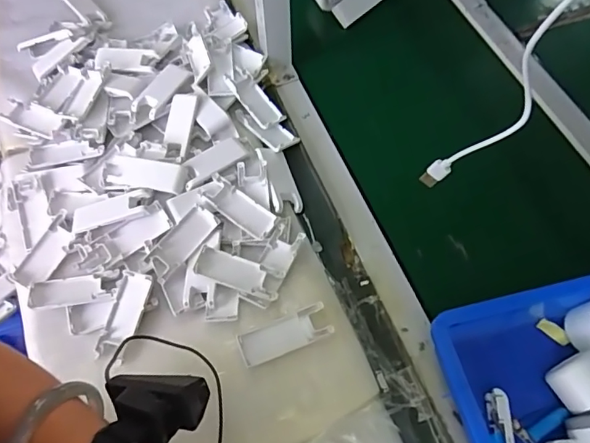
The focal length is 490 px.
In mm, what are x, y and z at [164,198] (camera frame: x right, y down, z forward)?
(-163, -29, 600)

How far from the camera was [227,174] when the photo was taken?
2.062ft

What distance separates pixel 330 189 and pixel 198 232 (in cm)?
18.9

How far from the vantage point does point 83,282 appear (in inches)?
22.73

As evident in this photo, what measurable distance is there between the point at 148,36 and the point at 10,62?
0.221 m

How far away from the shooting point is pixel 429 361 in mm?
544

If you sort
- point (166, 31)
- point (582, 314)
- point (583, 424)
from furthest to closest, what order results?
1. point (166, 31)
2. point (582, 314)
3. point (583, 424)

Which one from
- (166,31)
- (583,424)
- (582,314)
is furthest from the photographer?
(166,31)

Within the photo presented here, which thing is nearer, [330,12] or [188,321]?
[188,321]

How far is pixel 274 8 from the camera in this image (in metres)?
0.657

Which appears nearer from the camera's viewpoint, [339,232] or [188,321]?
[188,321]

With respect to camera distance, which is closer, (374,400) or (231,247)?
(374,400)

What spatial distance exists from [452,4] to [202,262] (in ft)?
1.878

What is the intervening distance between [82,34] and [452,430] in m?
0.741

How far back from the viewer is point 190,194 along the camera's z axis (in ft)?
1.971

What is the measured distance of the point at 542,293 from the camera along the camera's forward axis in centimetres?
50.7

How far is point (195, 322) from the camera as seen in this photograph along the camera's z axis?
551 mm

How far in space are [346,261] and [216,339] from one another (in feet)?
0.599

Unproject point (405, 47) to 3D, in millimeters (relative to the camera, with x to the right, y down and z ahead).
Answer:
(178, -281, 794)

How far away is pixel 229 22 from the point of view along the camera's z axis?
77.3 centimetres

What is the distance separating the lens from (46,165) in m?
0.640

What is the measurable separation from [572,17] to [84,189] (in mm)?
837

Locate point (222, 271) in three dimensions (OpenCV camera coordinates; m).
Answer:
(-0.085, 0.058, 0.565)
